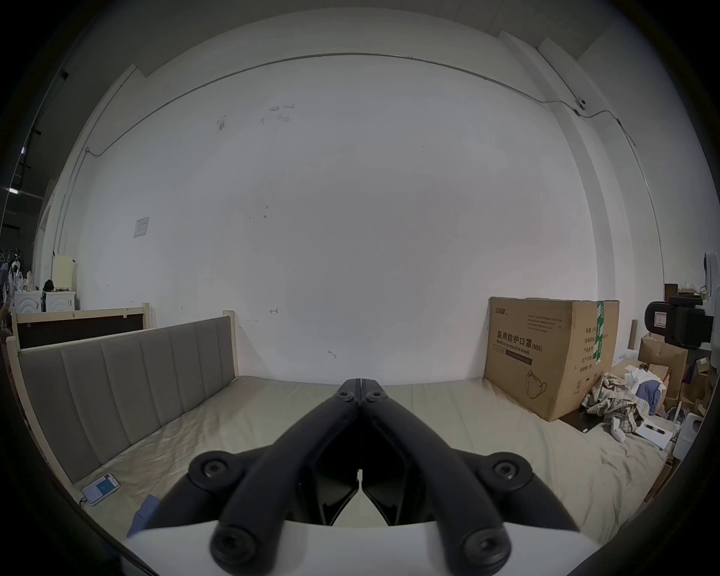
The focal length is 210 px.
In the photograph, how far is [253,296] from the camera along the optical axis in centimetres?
112.7

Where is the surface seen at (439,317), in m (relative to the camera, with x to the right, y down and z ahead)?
(0.445, 0.163, 1.137)

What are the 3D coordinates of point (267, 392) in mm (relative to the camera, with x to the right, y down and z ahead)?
(-468, 522, 925)

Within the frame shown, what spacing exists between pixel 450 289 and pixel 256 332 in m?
1.142

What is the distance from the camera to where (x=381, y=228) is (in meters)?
1.140

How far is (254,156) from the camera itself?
114.0cm

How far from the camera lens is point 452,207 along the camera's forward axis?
1.143m

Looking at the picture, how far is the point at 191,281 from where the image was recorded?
1120 millimetres

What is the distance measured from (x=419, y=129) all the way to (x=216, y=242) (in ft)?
5.019

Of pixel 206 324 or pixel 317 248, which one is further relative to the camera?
pixel 317 248

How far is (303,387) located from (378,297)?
634 mm

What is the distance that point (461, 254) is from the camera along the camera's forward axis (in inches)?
44.94

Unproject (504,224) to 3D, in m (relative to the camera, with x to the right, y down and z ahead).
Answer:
(0.942, -0.421, 1.141)

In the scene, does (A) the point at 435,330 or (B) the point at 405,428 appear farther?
(A) the point at 435,330

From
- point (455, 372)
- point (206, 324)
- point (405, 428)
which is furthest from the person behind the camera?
point (455, 372)

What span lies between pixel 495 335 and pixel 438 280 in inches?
18.71

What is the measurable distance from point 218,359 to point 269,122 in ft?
5.237

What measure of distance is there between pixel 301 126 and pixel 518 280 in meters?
1.777

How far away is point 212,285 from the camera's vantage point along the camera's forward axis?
44.17 inches

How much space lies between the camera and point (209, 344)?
2.769 feet

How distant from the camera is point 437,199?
3.750 ft

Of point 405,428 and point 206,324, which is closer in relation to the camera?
point 405,428

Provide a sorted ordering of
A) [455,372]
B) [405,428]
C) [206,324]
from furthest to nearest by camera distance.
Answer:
[455,372], [206,324], [405,428]
